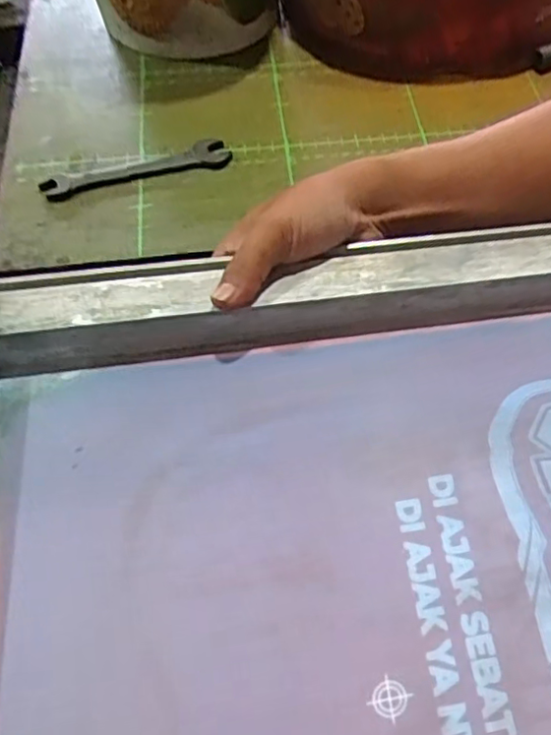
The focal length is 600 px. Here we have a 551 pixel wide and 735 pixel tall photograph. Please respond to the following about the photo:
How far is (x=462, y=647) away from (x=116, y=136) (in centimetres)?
42.5

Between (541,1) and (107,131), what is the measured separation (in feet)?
1.13

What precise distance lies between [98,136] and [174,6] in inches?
4.39

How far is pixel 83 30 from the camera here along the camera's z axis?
0.57 m

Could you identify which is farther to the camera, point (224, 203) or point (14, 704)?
point (224, 203)

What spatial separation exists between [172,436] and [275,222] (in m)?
0.13

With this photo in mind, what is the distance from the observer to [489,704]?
0.750 ft

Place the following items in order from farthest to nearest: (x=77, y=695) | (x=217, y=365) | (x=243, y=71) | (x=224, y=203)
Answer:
(x=243, y=71) > (x=224, y=203) > (x=217, y=365) > (x=77, y=695)

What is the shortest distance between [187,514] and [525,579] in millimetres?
170

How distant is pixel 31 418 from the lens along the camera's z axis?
0.35 metres

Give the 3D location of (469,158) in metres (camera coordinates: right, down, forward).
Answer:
(0.119, -0.120, 0.364)

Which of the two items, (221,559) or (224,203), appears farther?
(224,203)

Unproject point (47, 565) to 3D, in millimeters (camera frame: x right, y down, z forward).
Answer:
(-102, 97, 298)

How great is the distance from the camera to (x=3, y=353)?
0.36 m

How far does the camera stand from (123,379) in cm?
36.0

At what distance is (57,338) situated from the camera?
1.177 ft

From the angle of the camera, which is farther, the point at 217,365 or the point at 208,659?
the point at 217,365

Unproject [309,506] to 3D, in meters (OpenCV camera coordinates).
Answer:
(0.019, 0.073, 0.300)

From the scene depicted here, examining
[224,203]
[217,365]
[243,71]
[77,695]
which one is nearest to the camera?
[77,695]

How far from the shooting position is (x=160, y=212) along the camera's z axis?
17.57 inches

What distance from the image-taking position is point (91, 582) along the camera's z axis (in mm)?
289

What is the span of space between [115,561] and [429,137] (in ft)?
1.21

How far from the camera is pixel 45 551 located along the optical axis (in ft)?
0.99
